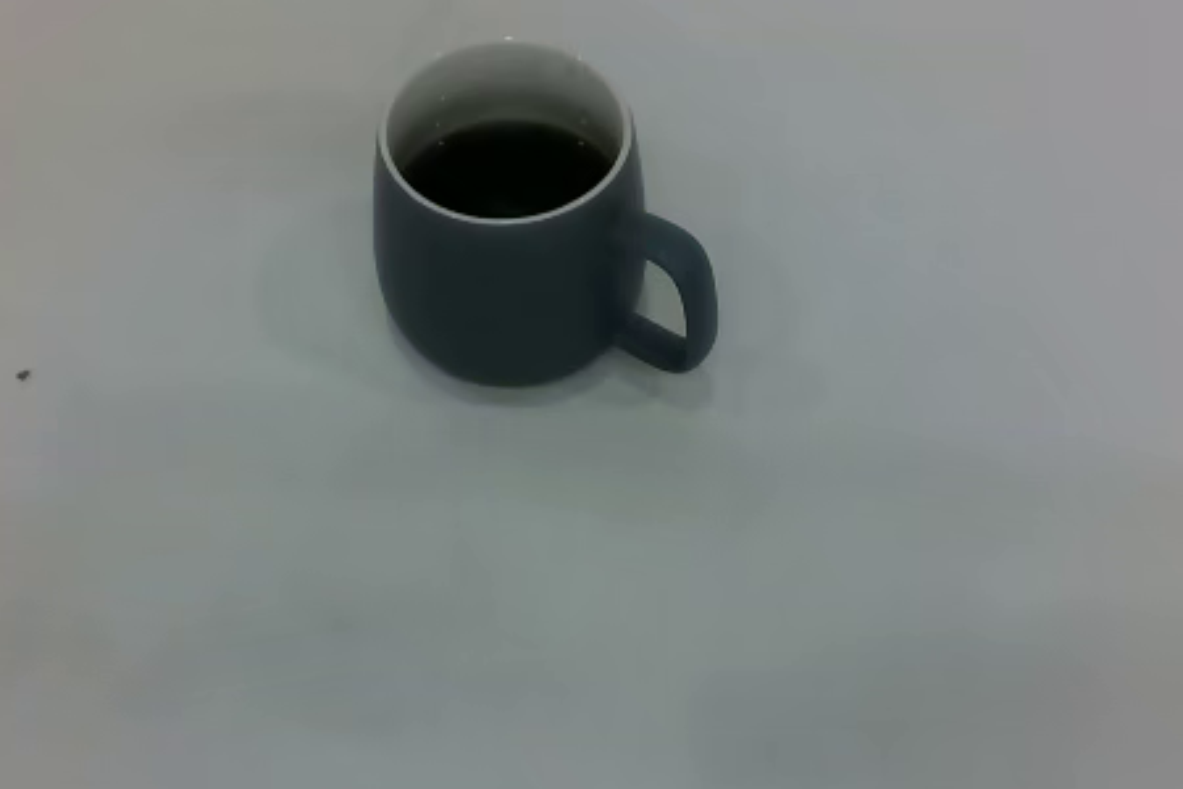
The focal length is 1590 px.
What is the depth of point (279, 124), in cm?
63.2
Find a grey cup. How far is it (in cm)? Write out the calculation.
Location: (498, 243)
Edge pixels: (523, 46), (555, 381)
Span in pixels = √((555 − 523)² + (381 − 46)²) = 337 px
Physical span ≈ 11.4 cm
Depth = focal length × physical span / span in pixels = 1590 × 11.4 / 337 = 53.8 cm
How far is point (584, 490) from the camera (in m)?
0.552
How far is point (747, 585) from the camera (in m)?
0.535
